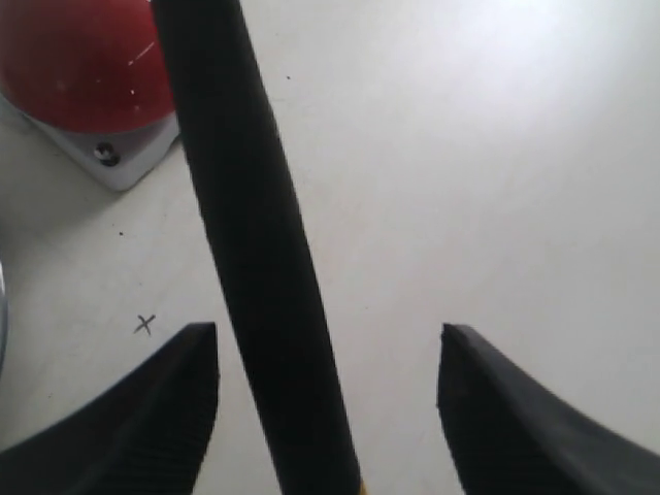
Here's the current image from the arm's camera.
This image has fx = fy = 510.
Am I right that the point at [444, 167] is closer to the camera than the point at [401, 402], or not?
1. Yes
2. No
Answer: 2.
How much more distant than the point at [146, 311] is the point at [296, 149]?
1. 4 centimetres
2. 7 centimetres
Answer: 1.
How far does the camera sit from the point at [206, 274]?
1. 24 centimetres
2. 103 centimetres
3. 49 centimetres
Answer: 1.
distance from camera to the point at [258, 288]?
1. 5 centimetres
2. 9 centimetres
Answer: 2.
